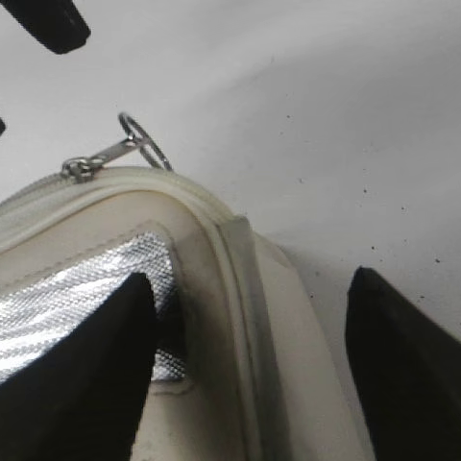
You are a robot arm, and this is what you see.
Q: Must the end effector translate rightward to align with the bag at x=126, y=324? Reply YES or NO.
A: NO
